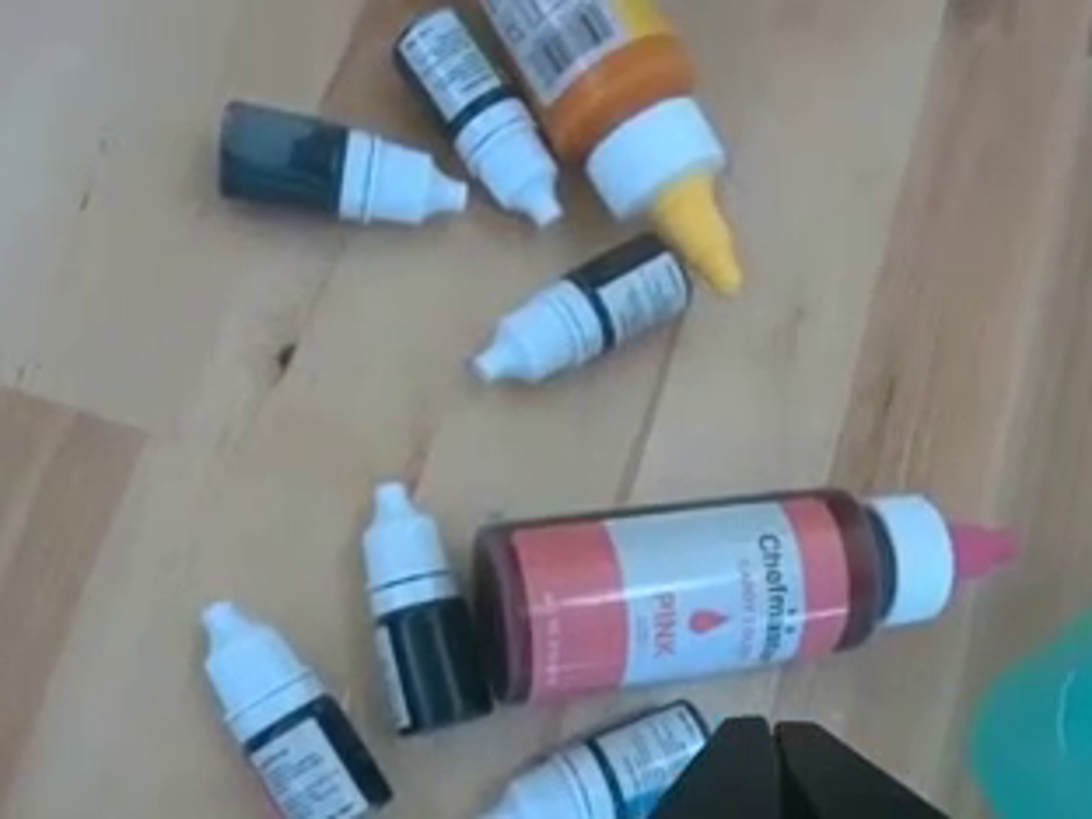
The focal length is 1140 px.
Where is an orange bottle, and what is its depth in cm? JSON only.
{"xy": [593, 40], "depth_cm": 23.1}
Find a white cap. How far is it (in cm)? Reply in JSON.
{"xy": [911, 519], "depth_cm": 23.7}
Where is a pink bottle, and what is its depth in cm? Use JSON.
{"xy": [631, 596], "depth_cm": 21.1}
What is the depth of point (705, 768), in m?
0.093
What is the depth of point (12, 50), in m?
0.227
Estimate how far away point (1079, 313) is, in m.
0.298
